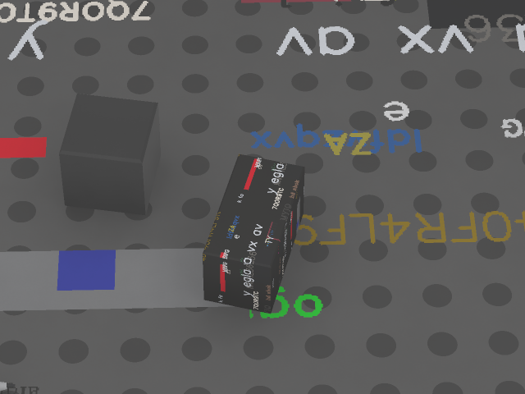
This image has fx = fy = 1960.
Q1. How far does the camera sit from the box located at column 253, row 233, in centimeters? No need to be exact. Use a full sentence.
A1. The box located at column 253, row 233 lies at roughly 98 cm from the camera.

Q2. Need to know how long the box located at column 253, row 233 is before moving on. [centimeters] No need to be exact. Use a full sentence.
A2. In real life, the box located at column 253, row 233 is about 8 cm long.

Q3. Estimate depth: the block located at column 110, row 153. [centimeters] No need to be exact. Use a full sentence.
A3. From the viewpoint of this photo, the block located at column 110, row 153 is 101 cm away.

